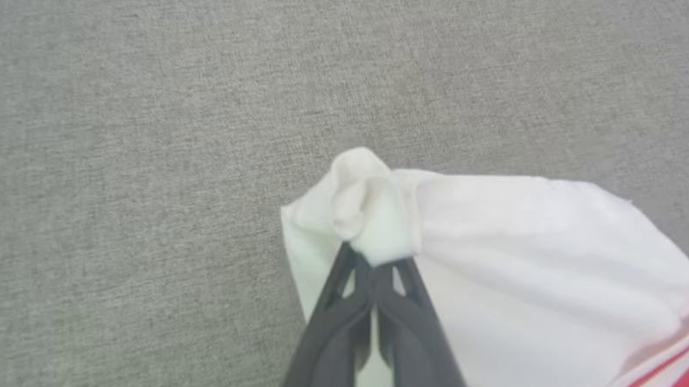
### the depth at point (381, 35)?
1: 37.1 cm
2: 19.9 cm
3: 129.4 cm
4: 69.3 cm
2

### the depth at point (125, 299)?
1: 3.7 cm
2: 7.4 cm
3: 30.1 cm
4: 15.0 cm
4

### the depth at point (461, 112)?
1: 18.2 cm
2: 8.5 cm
1

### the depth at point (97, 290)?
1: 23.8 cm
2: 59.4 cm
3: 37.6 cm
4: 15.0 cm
4

